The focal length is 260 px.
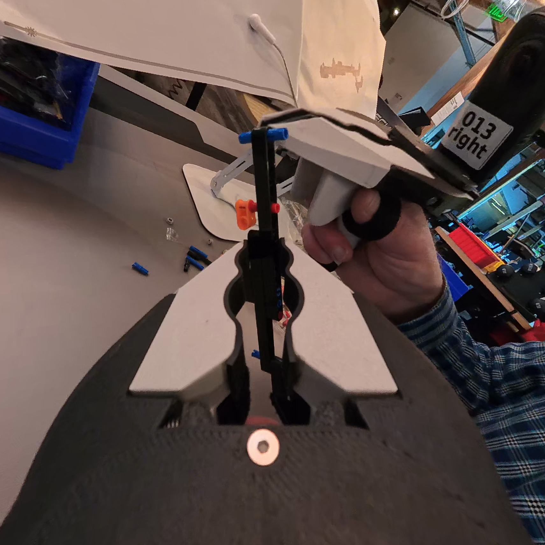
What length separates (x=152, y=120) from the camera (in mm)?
447

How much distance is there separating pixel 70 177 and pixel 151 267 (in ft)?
0.439

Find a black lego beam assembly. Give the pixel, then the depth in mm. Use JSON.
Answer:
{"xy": [263, 179], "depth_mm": 120}

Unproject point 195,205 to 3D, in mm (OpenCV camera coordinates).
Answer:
(-115, -100, 375)

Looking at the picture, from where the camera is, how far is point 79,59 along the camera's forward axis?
0.234 metres

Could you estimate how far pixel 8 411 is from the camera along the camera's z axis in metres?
0.146

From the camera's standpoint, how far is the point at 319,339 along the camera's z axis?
0.252ft

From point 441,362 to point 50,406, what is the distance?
0.367 meters

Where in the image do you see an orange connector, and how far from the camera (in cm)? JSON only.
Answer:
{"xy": [245, 218], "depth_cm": 13.2}

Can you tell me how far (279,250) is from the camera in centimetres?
13.1

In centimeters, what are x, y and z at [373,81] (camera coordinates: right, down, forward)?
(16.5, -31.4, 42.2)

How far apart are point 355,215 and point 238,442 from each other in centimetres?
14.5

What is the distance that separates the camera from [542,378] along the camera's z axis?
0.307 m

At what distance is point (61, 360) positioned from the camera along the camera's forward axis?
175mm

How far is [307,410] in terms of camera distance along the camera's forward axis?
0.823ft

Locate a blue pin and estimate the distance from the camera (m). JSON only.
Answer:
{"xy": [247, 136], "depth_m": 0.118}

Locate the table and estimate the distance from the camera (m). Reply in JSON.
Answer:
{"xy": [42, 261], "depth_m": 0.204}

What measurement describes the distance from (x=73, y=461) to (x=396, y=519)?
6.0 cm

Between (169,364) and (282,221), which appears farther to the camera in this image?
(282,221)

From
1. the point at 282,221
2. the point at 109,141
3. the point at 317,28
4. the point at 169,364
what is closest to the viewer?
the point at 169,364
